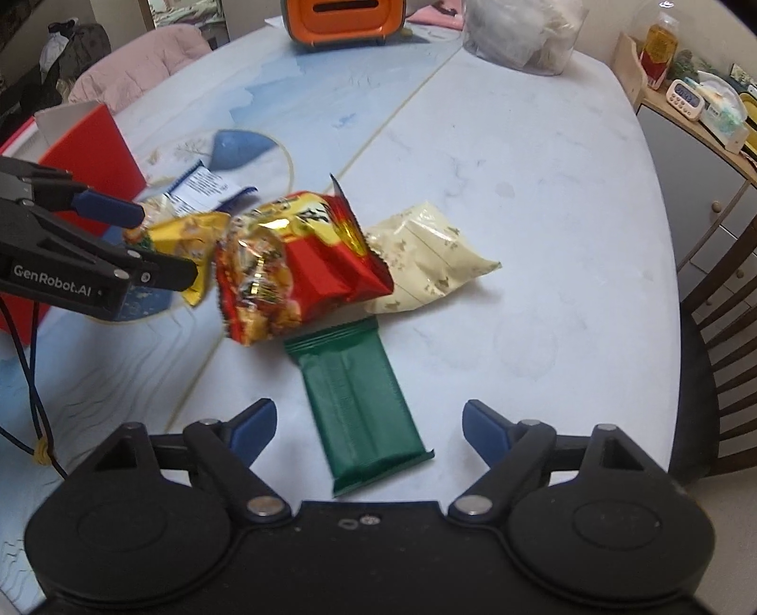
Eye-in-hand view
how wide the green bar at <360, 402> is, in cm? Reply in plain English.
The physical width of the green bar at <360, 402> comes out to 4.7 cm.
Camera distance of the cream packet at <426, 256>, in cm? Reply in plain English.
The range from the camera to the cream packet at <426, 256> is 19.6 cm.
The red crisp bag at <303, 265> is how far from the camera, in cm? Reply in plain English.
Looking through the camera, the red crisp bag at <303, 265> is about 17.2 cm away.
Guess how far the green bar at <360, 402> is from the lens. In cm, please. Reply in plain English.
The green bar at <360, 402> has a depth from the camera of 17.6 cm.
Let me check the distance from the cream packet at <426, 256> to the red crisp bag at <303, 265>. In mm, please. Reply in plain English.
The cream packet at <426, 256> and the red crisp bag at <303, 265> are 70 mm apart.
